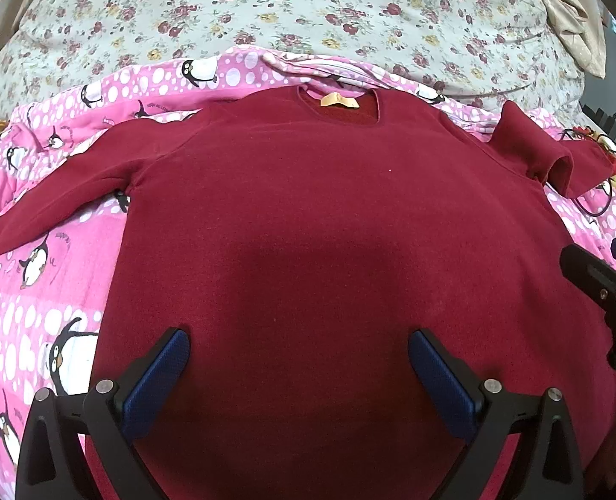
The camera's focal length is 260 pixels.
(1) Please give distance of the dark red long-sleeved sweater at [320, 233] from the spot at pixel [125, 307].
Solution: roughly 10.6 cm
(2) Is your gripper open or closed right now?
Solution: Open.
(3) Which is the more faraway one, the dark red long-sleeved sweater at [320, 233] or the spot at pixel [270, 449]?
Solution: the dark red long-sleeved sweater at [320, 233]
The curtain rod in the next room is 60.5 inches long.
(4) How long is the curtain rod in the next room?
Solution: The curtain rod in the next room is 60.5 inches long.
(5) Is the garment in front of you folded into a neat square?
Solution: No, it's spread out.
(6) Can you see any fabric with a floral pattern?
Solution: Yes, at the back.
